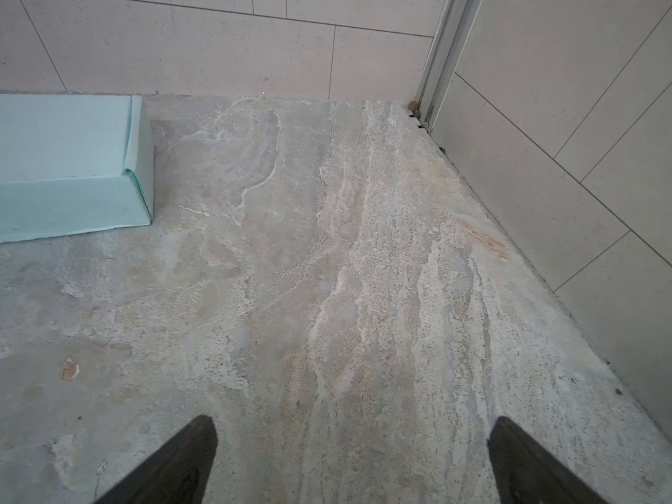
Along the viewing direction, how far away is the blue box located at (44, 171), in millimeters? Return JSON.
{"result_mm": 194}
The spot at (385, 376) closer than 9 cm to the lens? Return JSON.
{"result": false}
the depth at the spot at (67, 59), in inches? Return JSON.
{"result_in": 13.1}
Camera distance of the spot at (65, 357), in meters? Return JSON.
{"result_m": 0.161}
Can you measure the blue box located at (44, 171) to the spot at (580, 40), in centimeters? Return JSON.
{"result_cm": 44.1}
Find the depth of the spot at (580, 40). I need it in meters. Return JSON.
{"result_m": 0.267}
